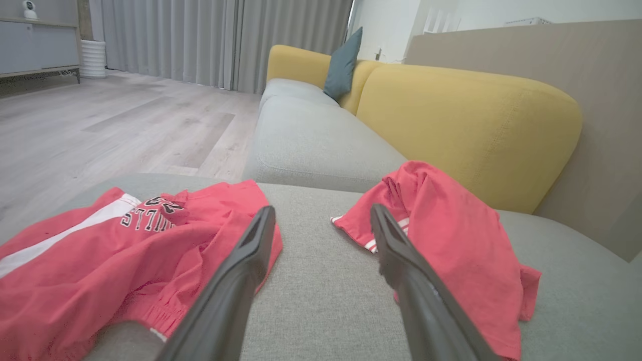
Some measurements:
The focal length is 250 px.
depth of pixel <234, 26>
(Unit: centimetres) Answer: Pixel <234, 26> sits about 303.6 centimetres away.
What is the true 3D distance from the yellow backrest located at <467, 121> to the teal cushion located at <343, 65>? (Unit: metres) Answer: 1.297 metres or so.
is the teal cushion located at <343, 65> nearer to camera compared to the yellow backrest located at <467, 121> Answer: No.
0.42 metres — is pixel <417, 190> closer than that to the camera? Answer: Yes.
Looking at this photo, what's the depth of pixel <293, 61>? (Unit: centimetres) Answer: That's 257.9 centimetres.
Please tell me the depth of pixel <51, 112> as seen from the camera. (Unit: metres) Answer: I'd estimate 1.459 metres.
